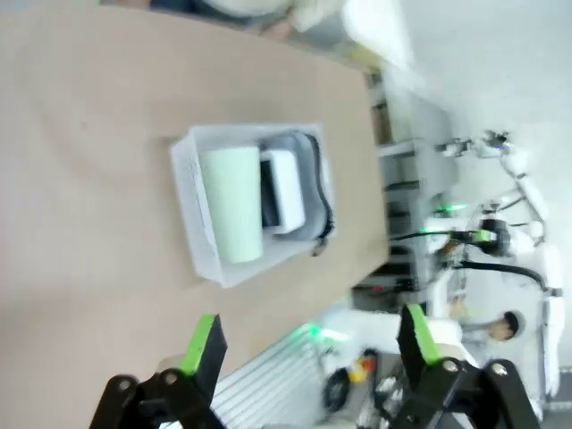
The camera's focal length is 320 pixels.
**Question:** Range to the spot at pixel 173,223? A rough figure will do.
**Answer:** approx. 44 centimetres

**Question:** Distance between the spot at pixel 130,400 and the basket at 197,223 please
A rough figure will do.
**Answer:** approx. 37 centimetres

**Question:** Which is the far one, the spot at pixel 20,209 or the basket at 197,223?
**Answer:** the basket at 197,223

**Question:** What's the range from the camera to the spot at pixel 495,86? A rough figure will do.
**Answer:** approx. 239 centimetres

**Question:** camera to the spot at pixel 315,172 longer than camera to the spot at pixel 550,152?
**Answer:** no

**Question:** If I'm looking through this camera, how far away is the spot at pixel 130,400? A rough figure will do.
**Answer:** approx. 8 centimetres

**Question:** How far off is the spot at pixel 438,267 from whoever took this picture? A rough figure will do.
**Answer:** approx. 217 centimetres

